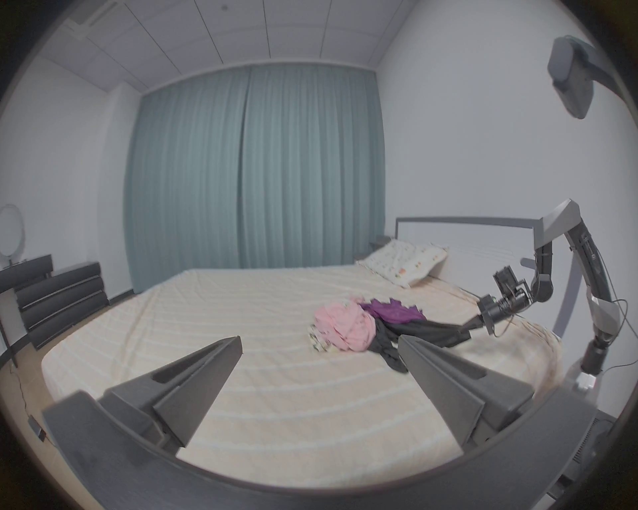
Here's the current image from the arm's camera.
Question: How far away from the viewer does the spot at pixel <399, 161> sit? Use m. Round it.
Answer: about 1.48 m

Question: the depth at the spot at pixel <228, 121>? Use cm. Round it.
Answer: about 149 cm

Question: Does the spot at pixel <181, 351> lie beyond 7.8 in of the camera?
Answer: yes

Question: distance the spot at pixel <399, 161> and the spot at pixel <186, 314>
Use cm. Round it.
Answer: about 203 cm

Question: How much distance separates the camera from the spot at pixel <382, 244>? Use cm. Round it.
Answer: about 175 cm

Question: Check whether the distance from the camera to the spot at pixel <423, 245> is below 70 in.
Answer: yes

